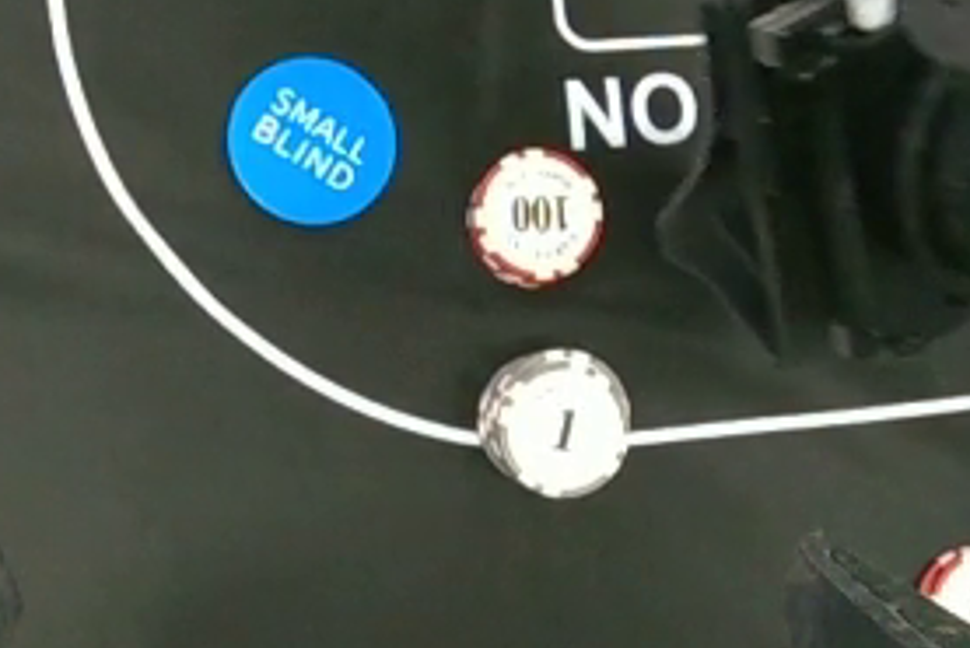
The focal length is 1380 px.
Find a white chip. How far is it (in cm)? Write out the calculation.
Location: (534, 211)
Edges: (490, 171), (584, 265)
Size in the image = sqrt((584 - 490)**2 + (265 - 171)**2) = 133 px
Actual size ~ 4.1 cm
Distance from the camera = focal length * actual size / size in the image = 1380 * 4.1 / 133 = 42.5 cm
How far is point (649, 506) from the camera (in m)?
0.43
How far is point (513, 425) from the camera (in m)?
0.40
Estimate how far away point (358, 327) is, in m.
0.42
